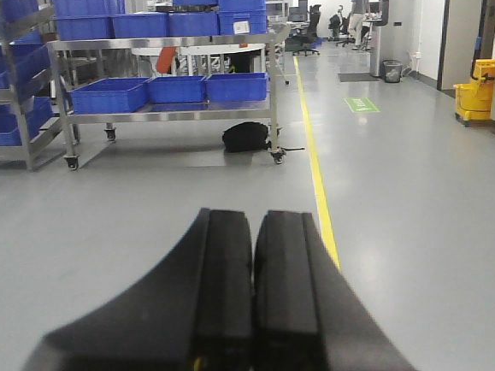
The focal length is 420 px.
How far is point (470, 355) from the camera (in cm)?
127.3
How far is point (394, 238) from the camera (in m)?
1.919
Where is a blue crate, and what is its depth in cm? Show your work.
Pixel: (124, 95)
Opposite edges: (72, 96), (146, 94)
Span in the image = sqrt((146 - 72)**2 + (96 - 94)**2) = 74 px
Physical span ~ 47.9 cm
Depth = focal length * physical span / span in the image = 420 * 47.9 / 74 = 271.9 cm
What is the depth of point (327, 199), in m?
2.333
